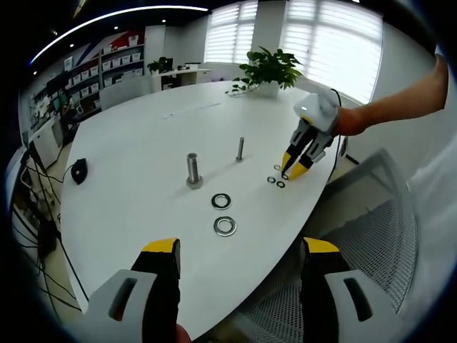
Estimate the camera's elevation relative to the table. approximately 22.2 cm
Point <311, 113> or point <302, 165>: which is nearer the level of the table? point <302, 165>
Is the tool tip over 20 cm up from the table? no
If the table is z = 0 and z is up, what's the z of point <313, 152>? approximately 8.1 cm
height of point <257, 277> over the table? approximately 0.0 cm
